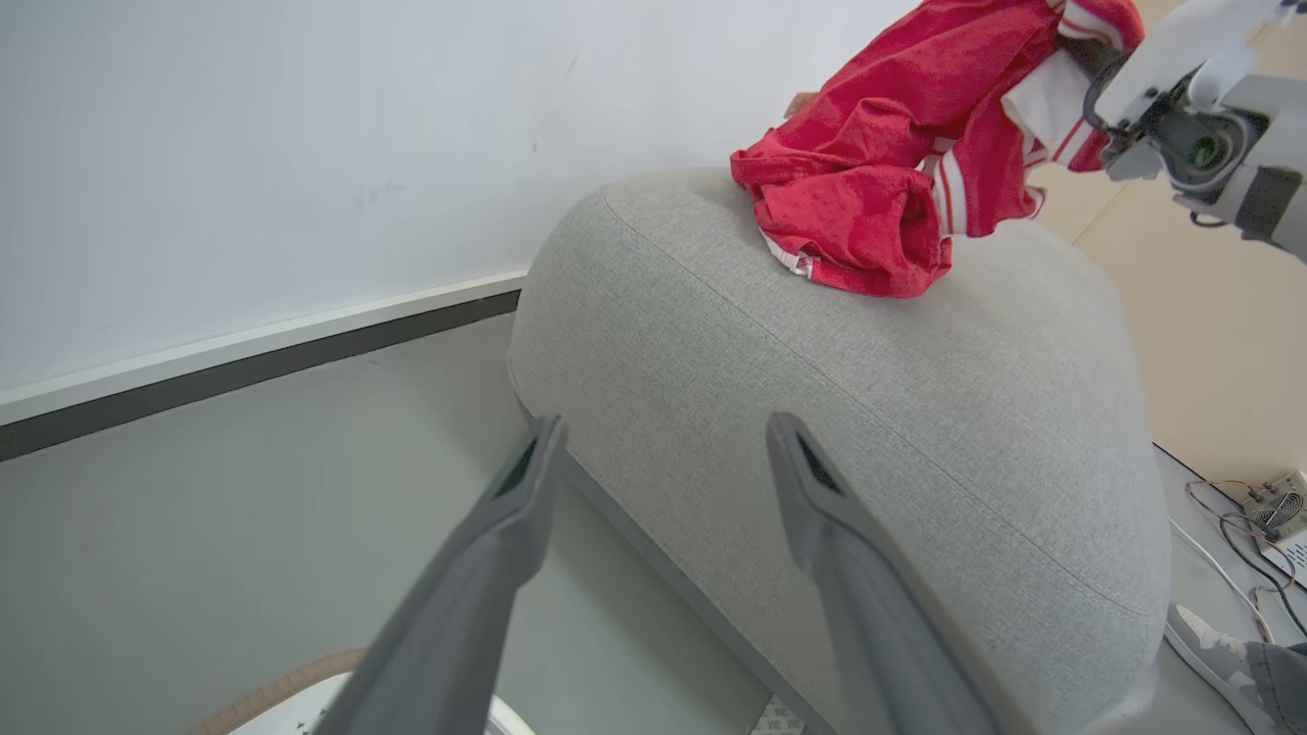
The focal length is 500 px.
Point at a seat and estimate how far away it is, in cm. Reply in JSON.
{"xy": [868, 438], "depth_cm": 32.2}
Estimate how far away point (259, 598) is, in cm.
40.6
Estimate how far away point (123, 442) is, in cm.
45.0
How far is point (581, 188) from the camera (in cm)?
72.7
